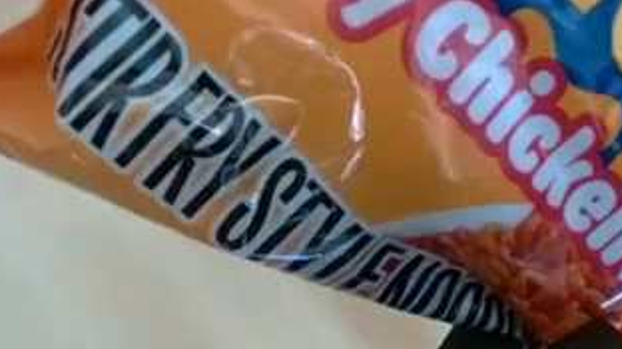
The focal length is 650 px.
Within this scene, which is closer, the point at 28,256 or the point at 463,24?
the point at 463,24

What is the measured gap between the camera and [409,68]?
7.0cm

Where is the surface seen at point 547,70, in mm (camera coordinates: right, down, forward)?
(27, -12, 70)

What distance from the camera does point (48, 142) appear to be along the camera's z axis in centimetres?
7.8

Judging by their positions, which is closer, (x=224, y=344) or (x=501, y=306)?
(x=501, y=306)

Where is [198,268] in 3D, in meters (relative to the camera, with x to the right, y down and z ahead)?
(-0.043, 0.038, 0.273)

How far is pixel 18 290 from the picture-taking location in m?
0.265

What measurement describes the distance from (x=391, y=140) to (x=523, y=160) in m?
0.016

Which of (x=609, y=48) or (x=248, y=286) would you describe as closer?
(x=609, y=48)

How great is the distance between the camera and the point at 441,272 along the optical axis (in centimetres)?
8.0

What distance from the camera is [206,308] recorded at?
0.274 metres

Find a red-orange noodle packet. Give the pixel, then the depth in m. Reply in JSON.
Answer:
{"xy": [457, 58], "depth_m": 0.070}

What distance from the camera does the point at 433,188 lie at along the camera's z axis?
0.075 m

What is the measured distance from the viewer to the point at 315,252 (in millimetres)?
81

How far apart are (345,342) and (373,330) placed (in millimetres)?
13

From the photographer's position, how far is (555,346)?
0.249 ft

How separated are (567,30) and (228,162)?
41 millimetres

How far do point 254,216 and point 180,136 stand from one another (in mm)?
12
